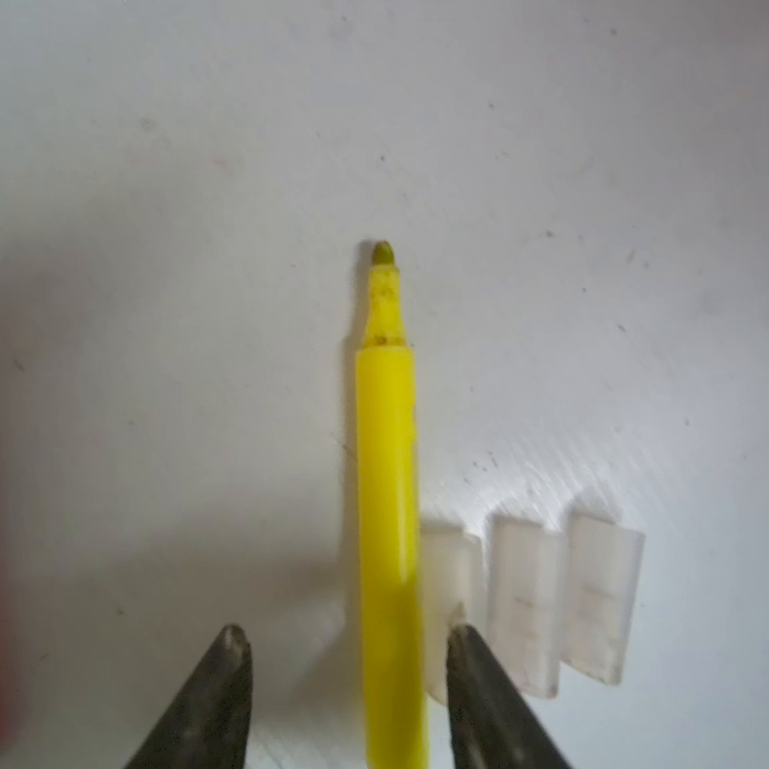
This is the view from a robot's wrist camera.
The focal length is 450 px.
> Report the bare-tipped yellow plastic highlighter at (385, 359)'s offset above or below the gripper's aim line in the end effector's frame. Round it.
5 cm up.
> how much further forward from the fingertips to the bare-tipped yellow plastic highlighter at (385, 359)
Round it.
Around 3 cm.
